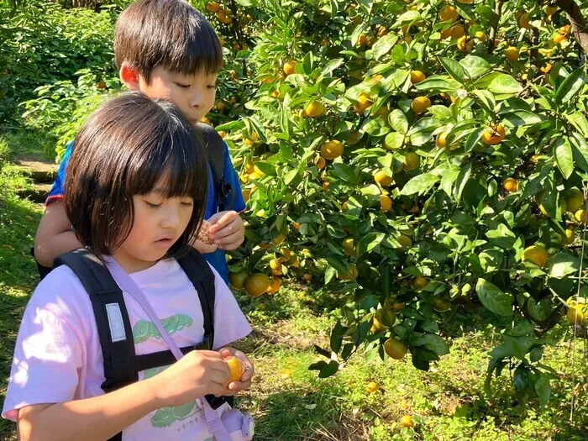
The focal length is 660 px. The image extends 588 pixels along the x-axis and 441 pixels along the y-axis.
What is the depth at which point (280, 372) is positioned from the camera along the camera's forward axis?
2.92 metres

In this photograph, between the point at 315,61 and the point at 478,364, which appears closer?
the point at 315,61

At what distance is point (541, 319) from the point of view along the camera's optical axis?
1.60 meters

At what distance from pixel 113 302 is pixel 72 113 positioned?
4716 millimetres

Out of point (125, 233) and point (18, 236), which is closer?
point (125, 233)

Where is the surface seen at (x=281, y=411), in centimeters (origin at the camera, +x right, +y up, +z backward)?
(-5, -75, -261)

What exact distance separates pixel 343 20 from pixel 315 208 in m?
1.02

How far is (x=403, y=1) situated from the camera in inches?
76.8

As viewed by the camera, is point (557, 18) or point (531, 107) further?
point (557, 18)

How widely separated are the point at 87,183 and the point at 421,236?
3.26 feet

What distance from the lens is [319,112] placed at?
172cm

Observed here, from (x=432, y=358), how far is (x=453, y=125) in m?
0.64

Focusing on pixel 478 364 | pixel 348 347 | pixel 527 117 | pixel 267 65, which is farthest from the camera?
pixel 478 364

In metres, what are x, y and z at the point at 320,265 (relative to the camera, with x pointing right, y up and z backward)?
(0.16, -0.27, -3.96)

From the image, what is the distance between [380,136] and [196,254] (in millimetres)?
716

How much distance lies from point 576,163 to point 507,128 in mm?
153

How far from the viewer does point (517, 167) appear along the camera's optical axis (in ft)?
5.68

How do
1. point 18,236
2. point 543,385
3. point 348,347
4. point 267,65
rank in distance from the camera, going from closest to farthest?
point 543,385 → point 348,347 → point 267,65 → point 18,236

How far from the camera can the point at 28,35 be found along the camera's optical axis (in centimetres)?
751

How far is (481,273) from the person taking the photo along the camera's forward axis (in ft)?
4.94

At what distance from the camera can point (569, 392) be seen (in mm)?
2576

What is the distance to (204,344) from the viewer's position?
3.67 feet

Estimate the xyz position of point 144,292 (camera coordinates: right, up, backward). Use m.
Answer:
(-0.24, -0.12, -1.06)
